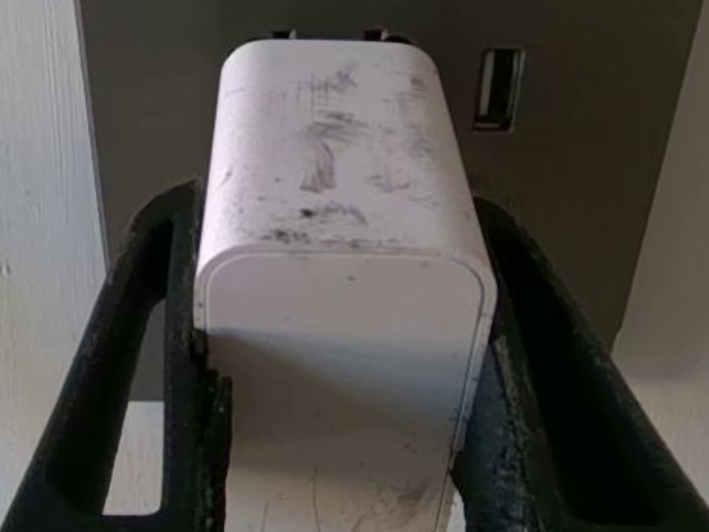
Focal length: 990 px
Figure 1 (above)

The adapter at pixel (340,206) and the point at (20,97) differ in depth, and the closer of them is the adapter at pixel (340,206).
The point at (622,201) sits 16.3cm from the camera.
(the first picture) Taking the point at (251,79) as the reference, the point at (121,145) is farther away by 2.6cm.
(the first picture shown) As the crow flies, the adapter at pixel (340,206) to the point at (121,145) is 6.1cm.
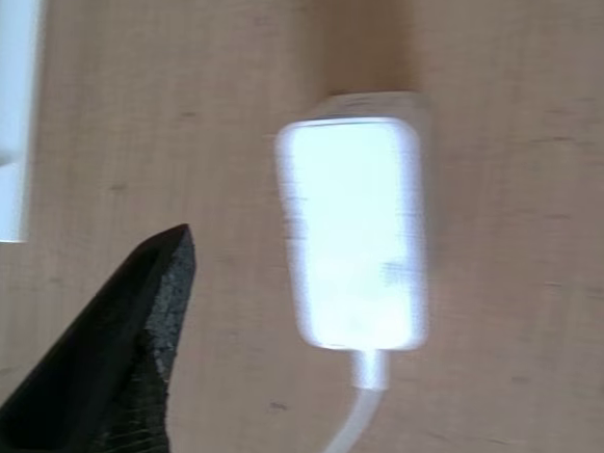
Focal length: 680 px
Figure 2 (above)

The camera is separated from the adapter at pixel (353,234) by 15.0cm.
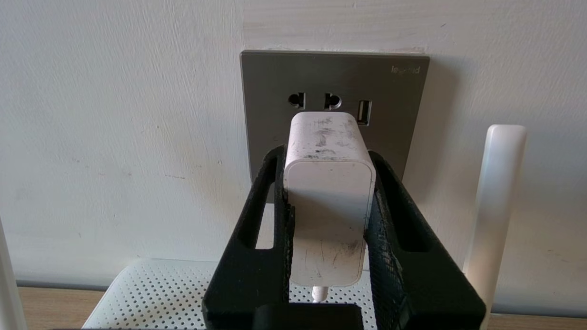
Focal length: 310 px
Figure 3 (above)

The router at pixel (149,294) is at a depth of 20.8cm.
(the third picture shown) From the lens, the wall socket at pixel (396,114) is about 15.8cm away.
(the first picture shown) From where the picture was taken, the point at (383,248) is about 9.7cm away.
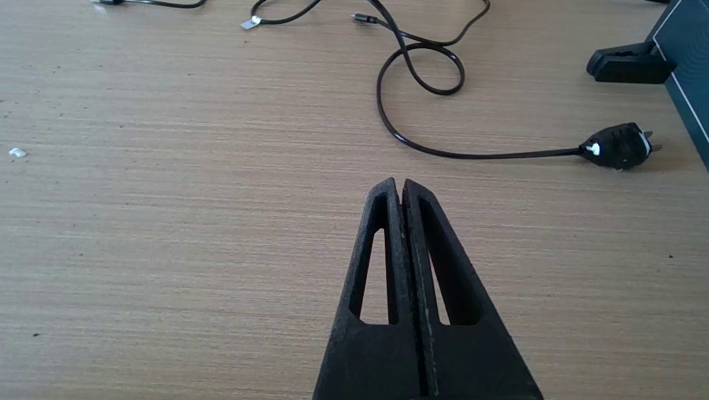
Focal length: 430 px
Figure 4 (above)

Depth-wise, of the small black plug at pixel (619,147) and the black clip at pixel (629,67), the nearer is the small black plug.
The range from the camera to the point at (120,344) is 25.7cm.
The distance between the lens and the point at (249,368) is 25.1cm.
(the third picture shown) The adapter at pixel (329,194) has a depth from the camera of 10.1cm.
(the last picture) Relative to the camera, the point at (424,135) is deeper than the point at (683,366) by 9.8cm.
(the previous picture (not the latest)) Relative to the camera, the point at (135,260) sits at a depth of 23.5cm.
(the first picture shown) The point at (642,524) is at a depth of 8.0cm.
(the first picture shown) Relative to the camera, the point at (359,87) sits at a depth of 12.4cm.
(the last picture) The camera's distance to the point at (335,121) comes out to 36.1cm.
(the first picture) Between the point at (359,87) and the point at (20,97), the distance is 6.2cm.
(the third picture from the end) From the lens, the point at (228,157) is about 21.7cm away.
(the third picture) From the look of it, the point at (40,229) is 22.6cm from the camera.
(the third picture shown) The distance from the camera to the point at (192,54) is 15.9cm.
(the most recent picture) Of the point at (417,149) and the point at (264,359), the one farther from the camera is the point at (417,149).
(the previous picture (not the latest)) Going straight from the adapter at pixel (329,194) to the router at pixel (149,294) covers 17.2cm.
